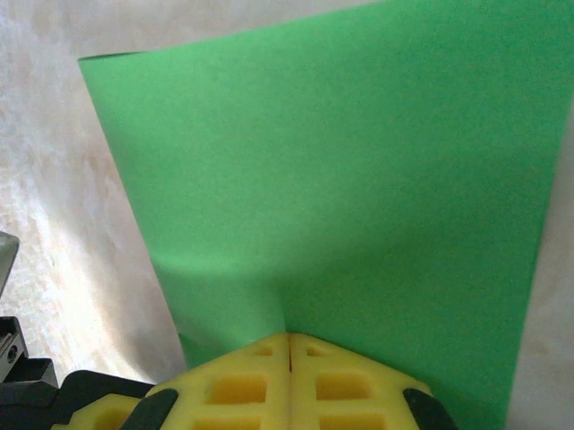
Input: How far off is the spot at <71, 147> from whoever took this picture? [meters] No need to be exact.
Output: Approximately 0.17 m
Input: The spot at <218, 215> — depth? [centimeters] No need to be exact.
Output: Approximately 9 cm
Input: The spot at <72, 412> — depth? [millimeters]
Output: Approximately 101 mm
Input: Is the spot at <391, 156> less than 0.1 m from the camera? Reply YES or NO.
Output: YES
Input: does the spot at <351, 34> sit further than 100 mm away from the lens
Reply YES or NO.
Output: NO
